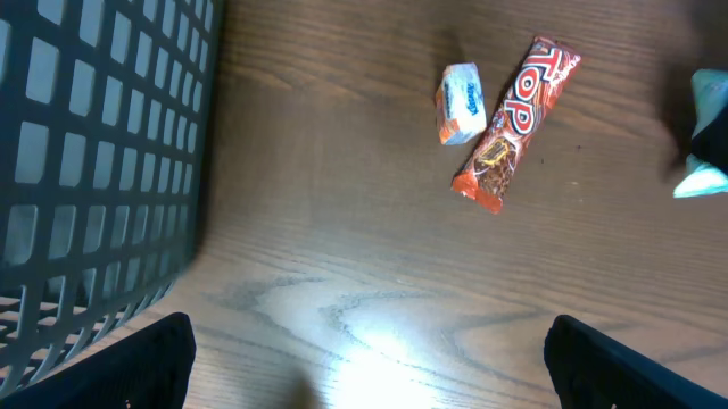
lateral correction for the red candy bar at x=481, y=181: right
sideways alignment to the teal packet at x=703, y=182: right: 29.2 cm
the red candy bar at x=481, y=181 offset from the gripper tips along pointing direction: 24.4 cm
forward fingertip travel left to the teal packet at x=703, y=182: 22.4 cm
